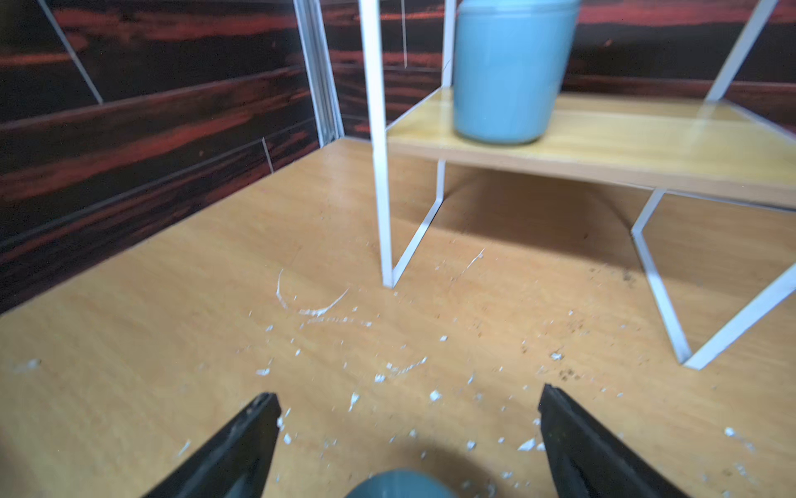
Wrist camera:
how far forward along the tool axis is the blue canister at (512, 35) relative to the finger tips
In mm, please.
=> ~137 mm.
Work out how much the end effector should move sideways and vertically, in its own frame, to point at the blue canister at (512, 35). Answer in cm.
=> Right 6.3 cm; up 11.9 cm.
